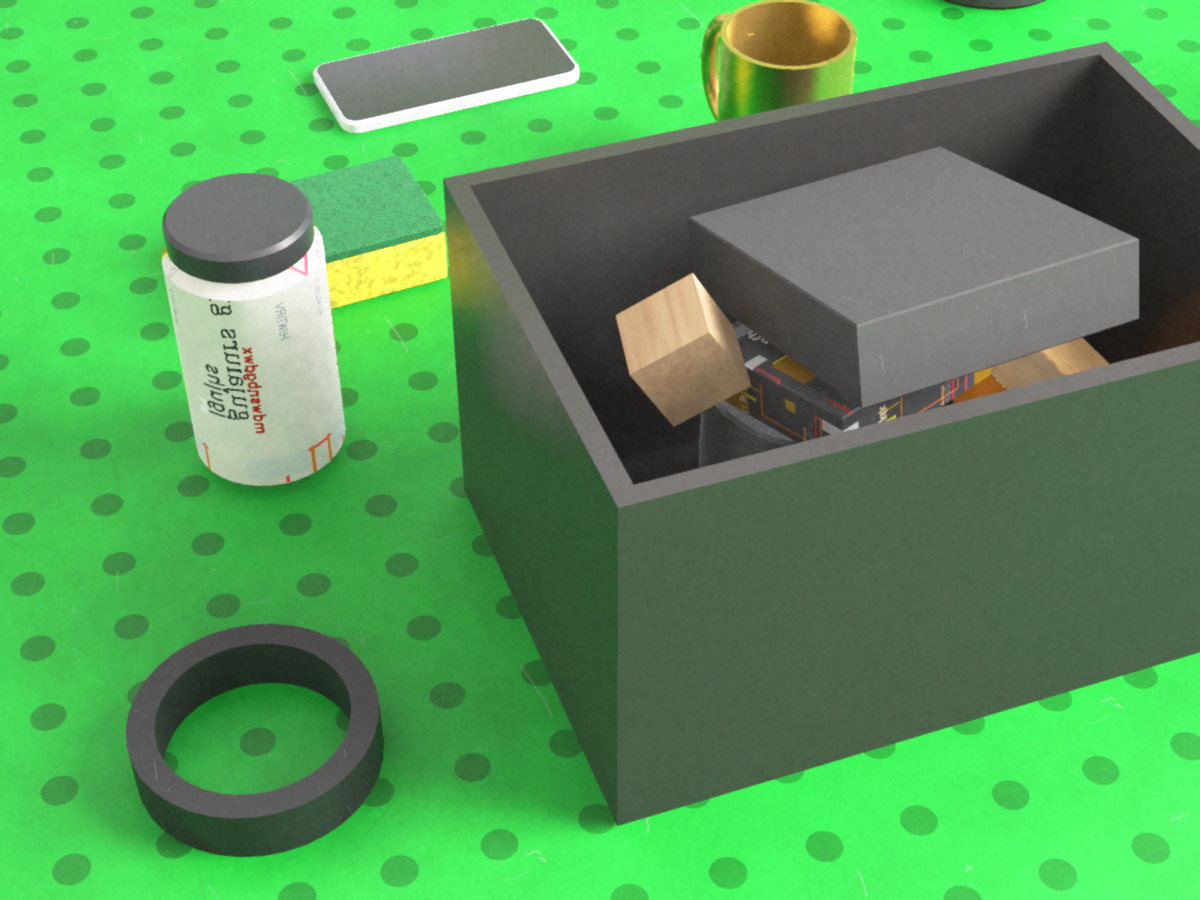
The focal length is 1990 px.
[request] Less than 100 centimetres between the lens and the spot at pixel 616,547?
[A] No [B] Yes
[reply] [B] Yes
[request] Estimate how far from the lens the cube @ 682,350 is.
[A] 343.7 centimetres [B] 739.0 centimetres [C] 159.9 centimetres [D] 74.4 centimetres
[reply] [D] 74.4 centimetres
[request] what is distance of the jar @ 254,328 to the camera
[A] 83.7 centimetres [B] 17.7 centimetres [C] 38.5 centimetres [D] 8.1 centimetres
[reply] [A] 83.7 centimetres
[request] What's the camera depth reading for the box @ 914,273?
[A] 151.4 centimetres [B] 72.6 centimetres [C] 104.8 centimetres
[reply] [B] 72.6 centimetres
